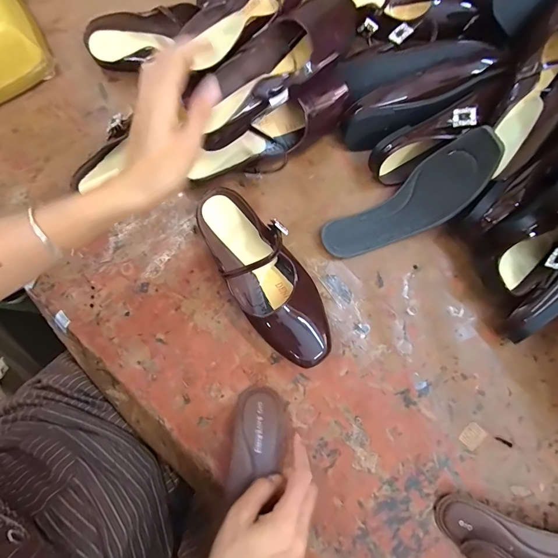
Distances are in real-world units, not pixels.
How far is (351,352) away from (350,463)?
12.2 cm

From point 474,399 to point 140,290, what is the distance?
1.382ft

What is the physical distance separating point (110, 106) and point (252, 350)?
1.310ft

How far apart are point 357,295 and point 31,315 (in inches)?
45.62

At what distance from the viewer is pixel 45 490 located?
328 mm

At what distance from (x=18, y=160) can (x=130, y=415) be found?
0.38 metres

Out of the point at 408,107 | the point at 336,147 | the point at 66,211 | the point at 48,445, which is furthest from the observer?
the point at 336,147

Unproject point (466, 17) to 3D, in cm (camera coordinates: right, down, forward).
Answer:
(24.7, -34.4, 44.5)

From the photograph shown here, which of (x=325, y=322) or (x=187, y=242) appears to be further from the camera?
(x=187, y=242)

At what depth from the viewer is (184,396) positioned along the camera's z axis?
39.3cm

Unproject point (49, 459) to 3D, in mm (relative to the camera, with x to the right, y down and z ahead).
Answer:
(-239, 188, 352)

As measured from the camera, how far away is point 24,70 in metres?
0.46

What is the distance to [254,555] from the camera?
27.8 cm

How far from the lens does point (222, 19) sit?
0.44 metres

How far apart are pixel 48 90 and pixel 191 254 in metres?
0.34

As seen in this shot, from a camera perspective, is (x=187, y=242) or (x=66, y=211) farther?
(x=187, y=242)

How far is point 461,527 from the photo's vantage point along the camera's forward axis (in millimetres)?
356

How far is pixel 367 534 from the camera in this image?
363mm

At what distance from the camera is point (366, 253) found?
0.43 metres

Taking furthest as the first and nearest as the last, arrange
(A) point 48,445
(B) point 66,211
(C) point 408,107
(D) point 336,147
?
(D) point 336,147 → (C) point 408,107 → (A) point 48,445 → (B) point 66,211

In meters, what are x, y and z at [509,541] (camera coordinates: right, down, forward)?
(0.231, 0.263, 0.339)

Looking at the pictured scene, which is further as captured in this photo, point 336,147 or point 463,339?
point 336,147

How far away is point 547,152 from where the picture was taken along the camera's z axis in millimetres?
373
